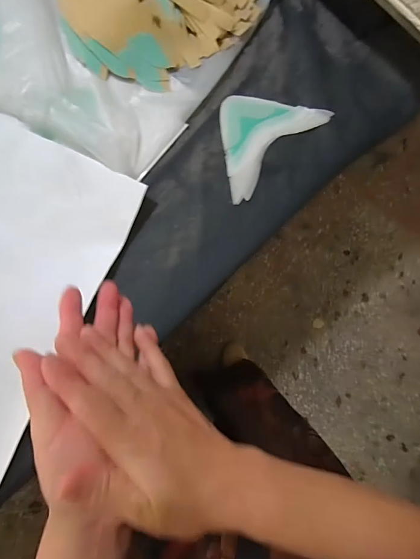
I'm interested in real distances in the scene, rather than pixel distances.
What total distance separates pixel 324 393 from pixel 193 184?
104.7cm

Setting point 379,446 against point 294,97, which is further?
point 379,446

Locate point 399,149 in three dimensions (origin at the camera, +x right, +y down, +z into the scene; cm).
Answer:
(74.2, -51.1, 130.5)

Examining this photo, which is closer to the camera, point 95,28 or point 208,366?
point 95,28

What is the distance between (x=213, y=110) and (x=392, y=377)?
1207mm

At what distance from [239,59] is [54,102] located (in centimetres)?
27.8

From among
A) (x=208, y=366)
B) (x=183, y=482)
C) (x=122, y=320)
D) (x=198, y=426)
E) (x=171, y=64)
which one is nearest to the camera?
(x=183, y=482)

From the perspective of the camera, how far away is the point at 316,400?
1272mm

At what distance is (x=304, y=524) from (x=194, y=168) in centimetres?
41.1

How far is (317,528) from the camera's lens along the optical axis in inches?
10.35

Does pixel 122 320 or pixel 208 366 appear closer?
pixel 122 320

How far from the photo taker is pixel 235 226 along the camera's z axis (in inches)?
19.47

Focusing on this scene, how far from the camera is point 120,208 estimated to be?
45.9 centimetres

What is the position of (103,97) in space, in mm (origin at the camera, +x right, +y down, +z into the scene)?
(-154, -264, 471)

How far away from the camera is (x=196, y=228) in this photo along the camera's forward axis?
0.488 metres

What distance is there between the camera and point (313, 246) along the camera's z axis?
4.215 feet

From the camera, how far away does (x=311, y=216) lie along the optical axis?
4.174 ft

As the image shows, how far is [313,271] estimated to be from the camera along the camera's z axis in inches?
50.76

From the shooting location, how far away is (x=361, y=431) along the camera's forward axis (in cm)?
128.7

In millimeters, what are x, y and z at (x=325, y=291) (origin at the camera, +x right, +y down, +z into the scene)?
(427, 40, 1291)

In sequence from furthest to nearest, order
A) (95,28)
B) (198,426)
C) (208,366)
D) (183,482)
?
(208,366) → (95,28) → (198,426) → (183,482)

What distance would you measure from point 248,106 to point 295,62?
102 millimetres

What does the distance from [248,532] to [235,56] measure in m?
0.558
